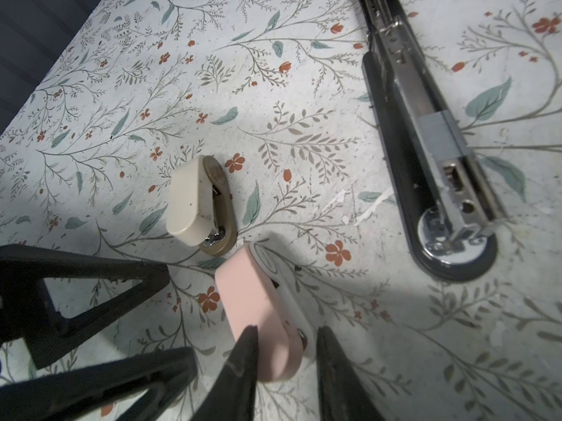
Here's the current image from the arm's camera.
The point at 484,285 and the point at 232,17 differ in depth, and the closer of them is the point at 484,285.
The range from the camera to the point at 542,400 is 0.091m.
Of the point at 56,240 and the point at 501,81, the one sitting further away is the point at 56,240.
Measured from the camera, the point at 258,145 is 0.188m away.
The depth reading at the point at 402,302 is 0.118m.
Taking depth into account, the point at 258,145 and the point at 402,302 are 0.140m apart.
